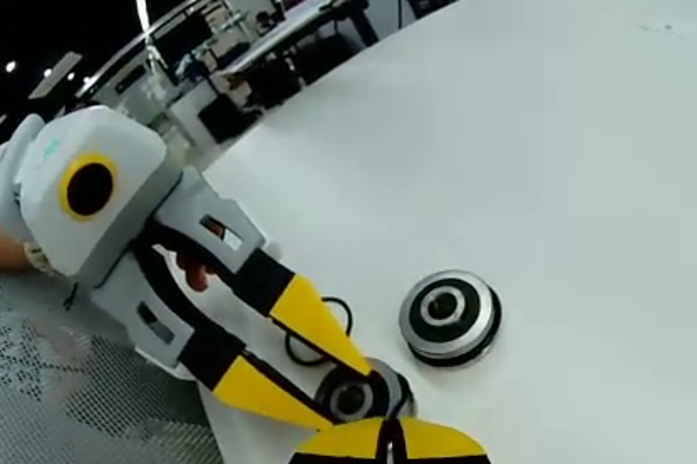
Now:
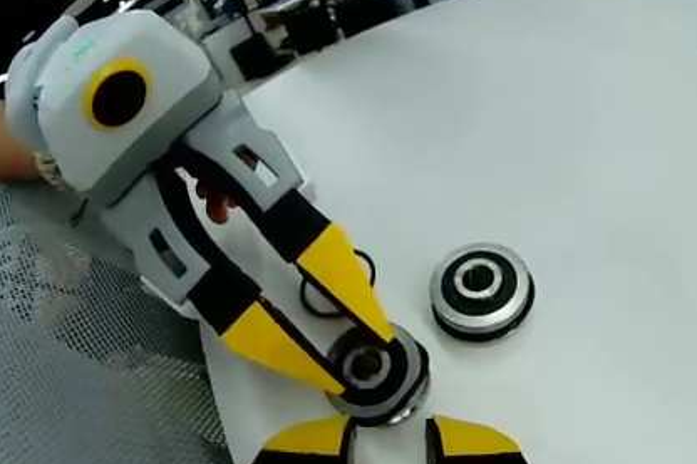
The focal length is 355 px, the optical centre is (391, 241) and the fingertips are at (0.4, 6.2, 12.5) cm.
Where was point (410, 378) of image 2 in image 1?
[392, 406]
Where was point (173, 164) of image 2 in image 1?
[150, 242]
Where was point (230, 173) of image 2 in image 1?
[200, 243]
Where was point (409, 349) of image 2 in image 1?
[389, 379]
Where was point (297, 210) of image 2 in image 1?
[263, 267]
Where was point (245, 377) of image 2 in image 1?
[243, 426]
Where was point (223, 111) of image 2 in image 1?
[185, 187]
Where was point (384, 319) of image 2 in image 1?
[360, 355]
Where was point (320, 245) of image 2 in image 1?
[289, 296]
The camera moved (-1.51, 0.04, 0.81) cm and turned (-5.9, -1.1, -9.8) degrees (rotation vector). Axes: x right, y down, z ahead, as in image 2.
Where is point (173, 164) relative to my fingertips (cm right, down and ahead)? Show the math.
Match in image 1: (150, 242)
Lens distortion: too large to triangulate
Depth by eye ≈ 13.8 cm
Right of the camera ≈ -10.0 cm
Down from the camera ≈ -3.5 cm
From the fingertips = (right, down, depth) − fingertips = (-10.0, -3.5, 13.8) − (0.4, 6.2, 12.5) = (-10.4, -9.7, 1.3) cm
Between the fingers? no
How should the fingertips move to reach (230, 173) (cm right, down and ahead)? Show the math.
Match in image 1: (200, 243)
Lens distortion: too large to triangulate
Depth by eye ≈ 13.3 cm
Right of the camera ≈ -6.6 cm
Down from the camera ≈ -2.8 cm
From the fingertips = (right, down, depth) − fingertips = (-6.6, -2.8, 13.3) − (0.4, 6.2, 12.5) = (-7.0, -9.0, 0.8) cm
Between the fingers? no
